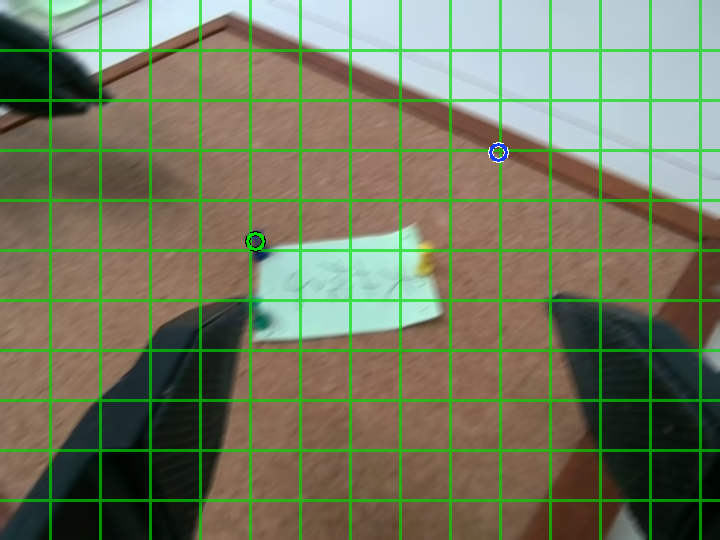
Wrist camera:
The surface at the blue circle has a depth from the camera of 237 mm.
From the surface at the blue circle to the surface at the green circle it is 138 mm.
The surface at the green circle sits 197 mm from the camera.
